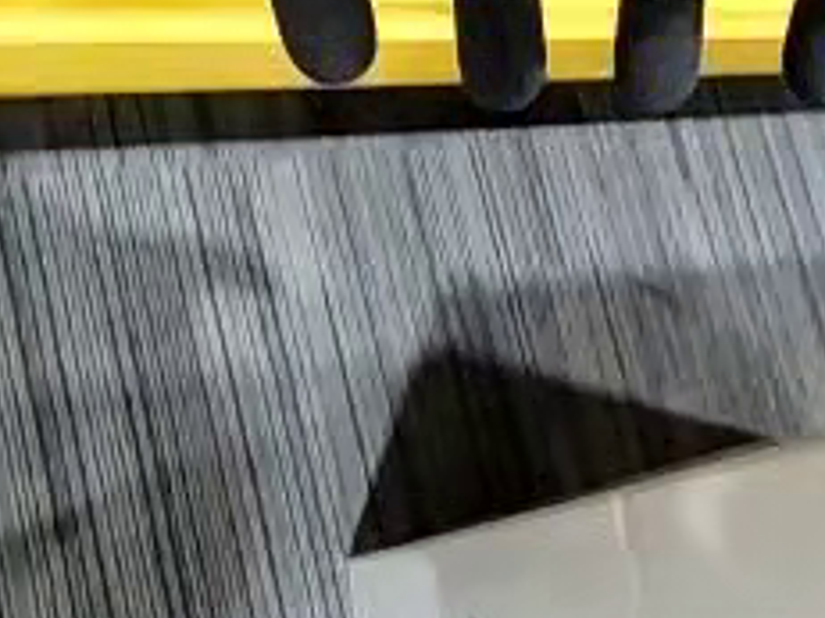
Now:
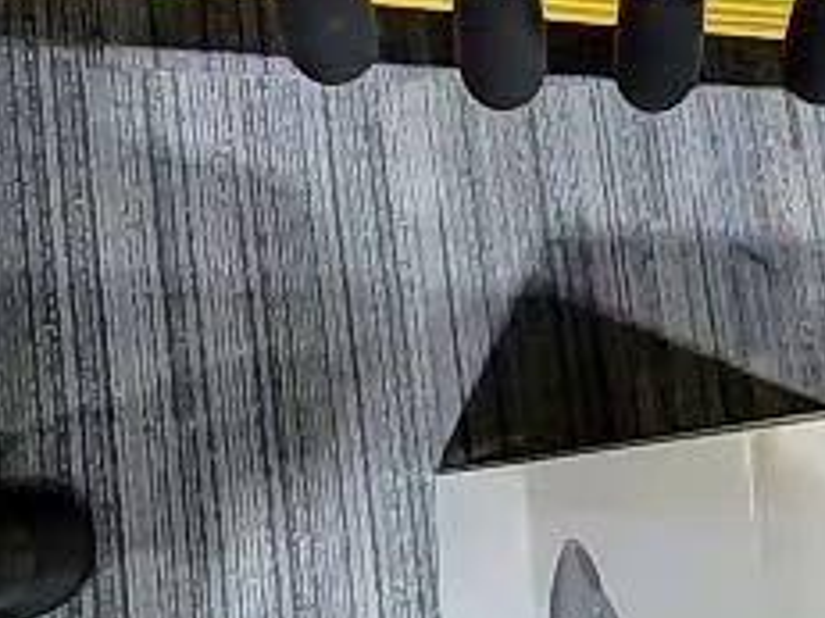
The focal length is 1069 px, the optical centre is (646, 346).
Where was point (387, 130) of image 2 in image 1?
[260, 211]
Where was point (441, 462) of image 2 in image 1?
[352, 548]
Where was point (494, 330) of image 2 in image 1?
[395, 401]
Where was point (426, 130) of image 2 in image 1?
[301, 206]
